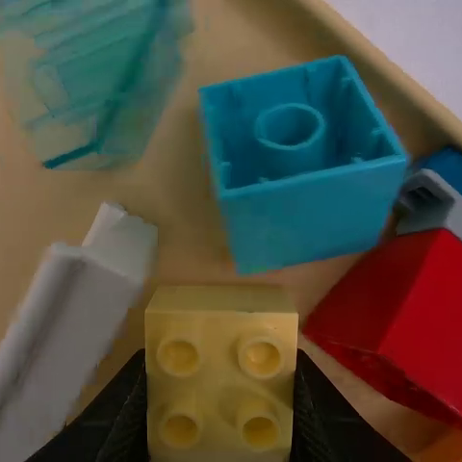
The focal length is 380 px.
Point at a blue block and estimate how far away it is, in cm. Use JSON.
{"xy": [311, 213], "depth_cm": 7.0}
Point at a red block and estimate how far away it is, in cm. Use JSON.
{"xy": [407, 328], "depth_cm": 7.0}
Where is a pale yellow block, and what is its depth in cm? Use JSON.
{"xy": [221, 361], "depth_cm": 7.8}
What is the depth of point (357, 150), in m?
0.072
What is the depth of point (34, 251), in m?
0.099
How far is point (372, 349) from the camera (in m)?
0.070
